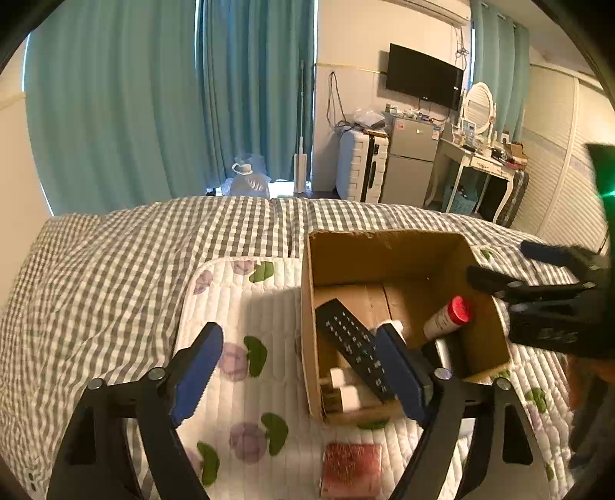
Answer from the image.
Operator: i need the depth for pixel (x=283, y=65)
a. 1.41 m
b. 0.96 m
Robot: a
Operator: Which of pixel (x=222, y=116) and pixel (x=139, y=155) is the camera farther from?
a. pixel (x=139, y=155)
b. pixel (x=222, y=116)
Robot: b
Operator: What's the depth of pixel (x=260, y=132) in this frame?
a. 0.82 m
b. 0.17 m
c. 1.80 m
d. 0.38 m
Robot: c
Operator: What is the distance between the camera and pixel (x=344, y=121)?
a. 1.67 m
b. 2.47 m
Robot: a
Operator: Please estimate how far pixel (x=317, y=372) lies from pixel (x=222, y=116).
a. 7.91 m
b. 3.27 m
c. 2.11 m
d. 5.09 m
Robot: c
Operator: If you stretched a string from pixel (x=139, y=155) straight to pixel (x=344, y=121), how long would it be?
a. 16.27 m
b. 7.42 m
c. 1.54 m
d. 3.38 m
Robot: c
